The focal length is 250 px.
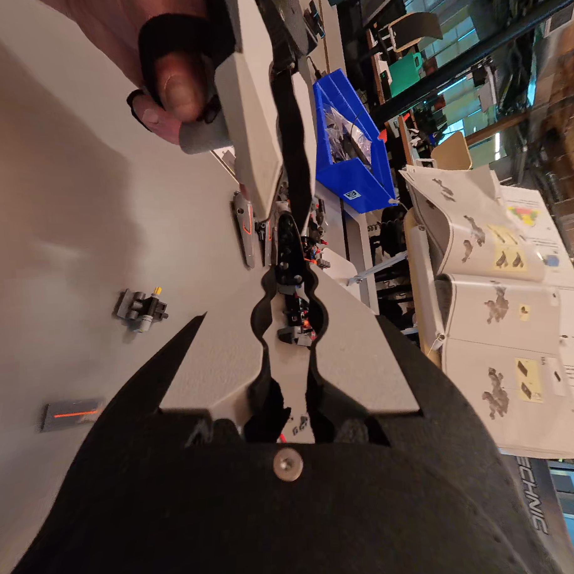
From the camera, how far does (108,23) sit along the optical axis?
0.148 metres

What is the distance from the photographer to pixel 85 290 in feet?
0.640

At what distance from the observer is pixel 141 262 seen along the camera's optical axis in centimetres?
23.3

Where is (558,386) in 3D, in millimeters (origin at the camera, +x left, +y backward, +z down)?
(-398, -361, 146)

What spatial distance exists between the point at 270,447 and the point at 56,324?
0.202 metres

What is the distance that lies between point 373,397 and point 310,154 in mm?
143

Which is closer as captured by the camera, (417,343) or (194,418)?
(194,418)

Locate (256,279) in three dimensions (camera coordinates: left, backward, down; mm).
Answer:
(14, -116, -3)

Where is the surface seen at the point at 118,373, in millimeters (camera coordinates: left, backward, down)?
(133, -200, 68)

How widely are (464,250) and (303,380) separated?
0.318 m

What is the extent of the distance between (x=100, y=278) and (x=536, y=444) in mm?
550

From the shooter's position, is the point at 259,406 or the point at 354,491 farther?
the point at 259,406

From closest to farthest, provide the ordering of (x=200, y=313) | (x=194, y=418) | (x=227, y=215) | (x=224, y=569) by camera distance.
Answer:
(x=224, y=569)
(x=194, y=418)
(x=200, y=313)
(x=227, y=215)

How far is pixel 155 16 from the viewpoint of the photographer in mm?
122

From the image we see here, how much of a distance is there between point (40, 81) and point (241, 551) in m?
0.319

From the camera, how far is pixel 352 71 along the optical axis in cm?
216.9

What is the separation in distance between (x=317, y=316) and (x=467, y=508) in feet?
0.222

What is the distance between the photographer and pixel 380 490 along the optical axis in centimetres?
4.5

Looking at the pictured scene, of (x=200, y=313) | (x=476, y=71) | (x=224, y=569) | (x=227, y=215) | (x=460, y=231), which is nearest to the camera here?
(x=224, y=569)

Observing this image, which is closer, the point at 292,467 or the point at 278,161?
the point at 292,467

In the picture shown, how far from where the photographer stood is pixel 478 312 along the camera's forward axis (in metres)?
0.367

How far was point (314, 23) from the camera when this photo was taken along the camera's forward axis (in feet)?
2.373

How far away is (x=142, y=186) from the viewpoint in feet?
0.817
